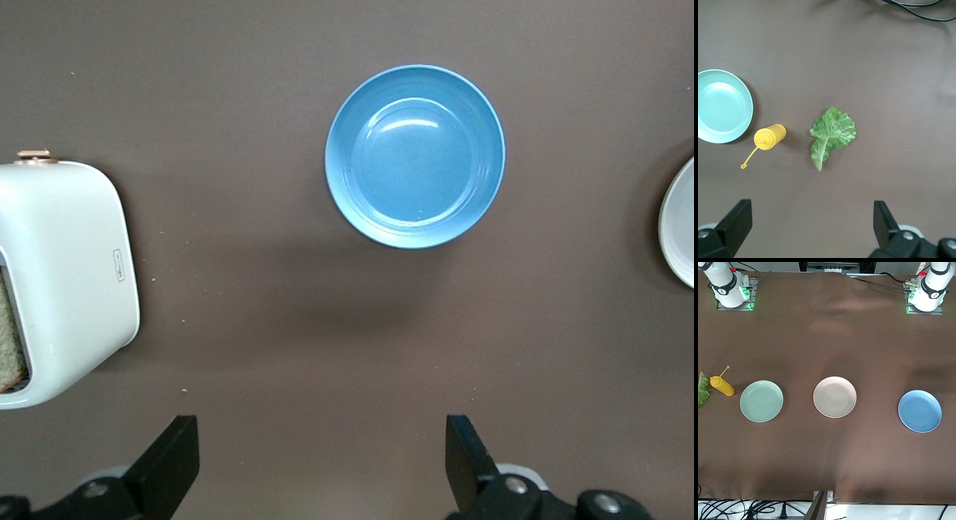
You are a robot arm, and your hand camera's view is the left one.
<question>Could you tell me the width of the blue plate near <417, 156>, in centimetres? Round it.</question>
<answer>20 cm</answer>
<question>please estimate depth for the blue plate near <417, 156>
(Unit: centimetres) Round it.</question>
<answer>48 cm</answer>
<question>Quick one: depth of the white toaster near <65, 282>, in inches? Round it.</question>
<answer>15 in</answer>
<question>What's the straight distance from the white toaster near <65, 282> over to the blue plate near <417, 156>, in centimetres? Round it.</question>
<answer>38 cm</answer>
